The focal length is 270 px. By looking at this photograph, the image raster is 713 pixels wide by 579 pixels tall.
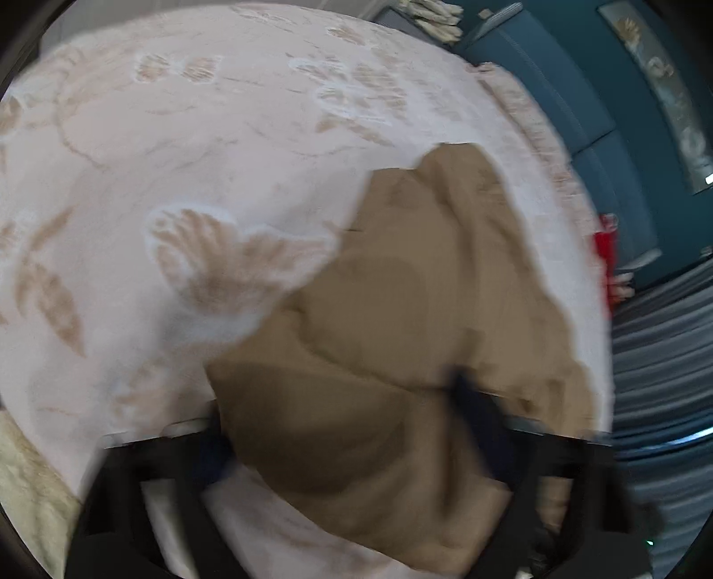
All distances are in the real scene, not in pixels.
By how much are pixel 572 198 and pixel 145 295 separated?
1575mm

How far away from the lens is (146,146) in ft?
0.34

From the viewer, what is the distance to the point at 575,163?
1.11 m

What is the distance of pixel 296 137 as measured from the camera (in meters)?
0.17

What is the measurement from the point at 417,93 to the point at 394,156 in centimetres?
22.3

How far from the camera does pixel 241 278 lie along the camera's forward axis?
12.5 centimetres

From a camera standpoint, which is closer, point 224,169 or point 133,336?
point 133,336

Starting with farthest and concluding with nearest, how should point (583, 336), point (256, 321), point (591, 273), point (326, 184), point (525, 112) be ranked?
point (591, 273) → point (525, 112) → point (583, 336) → point (326, 184) → point (256, 321)

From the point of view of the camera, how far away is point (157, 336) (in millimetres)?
95

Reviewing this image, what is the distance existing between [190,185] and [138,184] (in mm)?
31

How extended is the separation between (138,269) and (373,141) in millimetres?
216

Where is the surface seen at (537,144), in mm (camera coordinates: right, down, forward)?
(851, -739, 954)

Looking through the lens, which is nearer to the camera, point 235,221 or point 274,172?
point 235,221

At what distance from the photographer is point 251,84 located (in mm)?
160

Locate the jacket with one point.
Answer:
[424,290]

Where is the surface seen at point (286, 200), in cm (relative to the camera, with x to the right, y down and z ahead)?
(-4.3, -5.9, 15.3)

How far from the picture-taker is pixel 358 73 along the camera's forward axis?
25.7cm

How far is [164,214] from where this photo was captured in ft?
0.35
